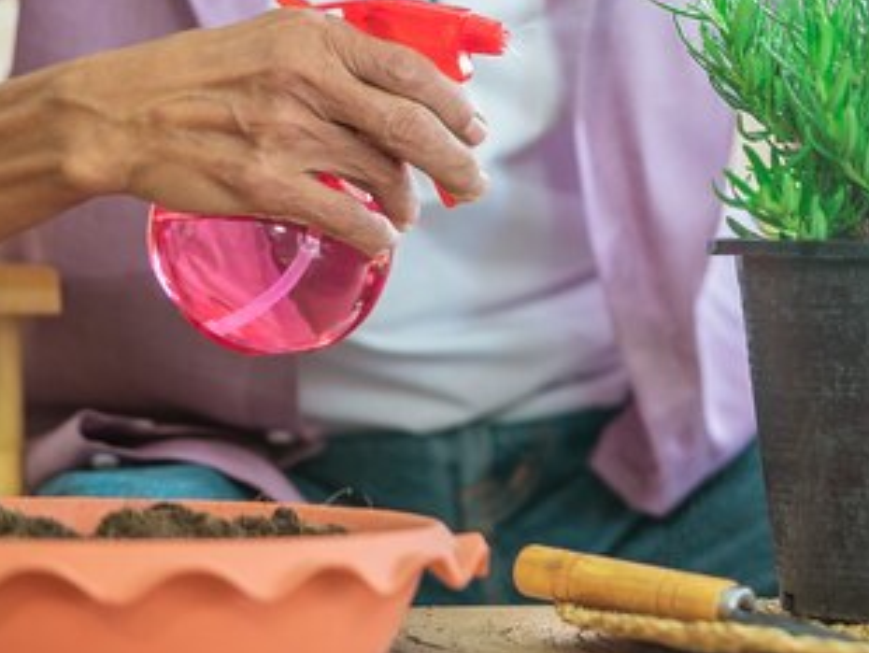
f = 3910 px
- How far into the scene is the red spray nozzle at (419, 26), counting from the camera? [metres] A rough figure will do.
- ~1.6m
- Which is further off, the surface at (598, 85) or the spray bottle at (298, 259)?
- The surface at (598, 85)
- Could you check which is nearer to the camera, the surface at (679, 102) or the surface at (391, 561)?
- The surface at (391, 561)
